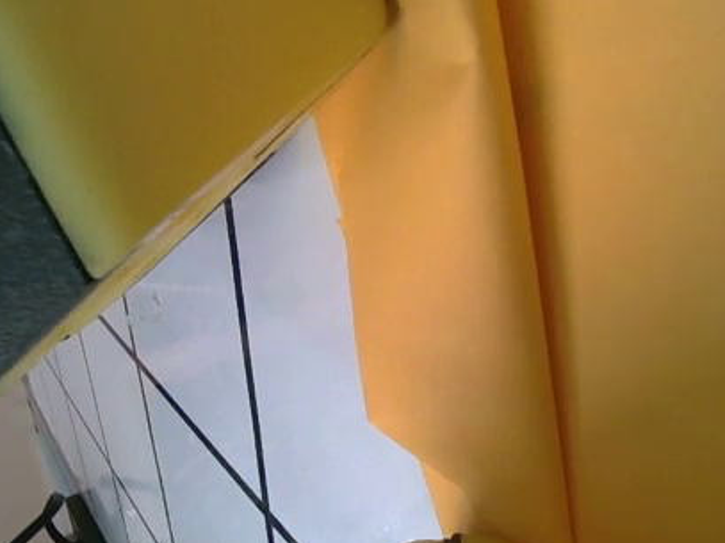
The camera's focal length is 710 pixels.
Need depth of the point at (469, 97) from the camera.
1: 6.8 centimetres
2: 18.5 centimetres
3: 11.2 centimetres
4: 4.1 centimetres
1
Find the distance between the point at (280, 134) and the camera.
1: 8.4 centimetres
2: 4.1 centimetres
1
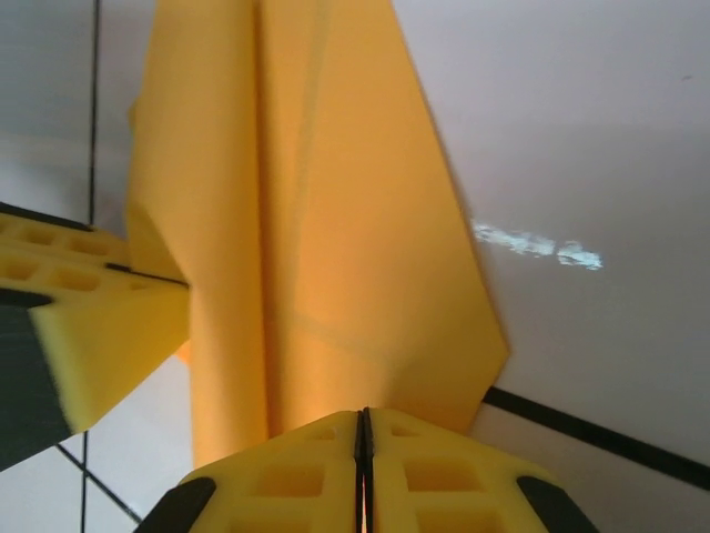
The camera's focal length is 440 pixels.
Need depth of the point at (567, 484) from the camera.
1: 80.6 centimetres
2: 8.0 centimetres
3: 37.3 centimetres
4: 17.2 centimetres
2
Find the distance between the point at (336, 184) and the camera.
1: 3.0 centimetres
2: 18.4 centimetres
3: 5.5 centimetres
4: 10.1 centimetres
4
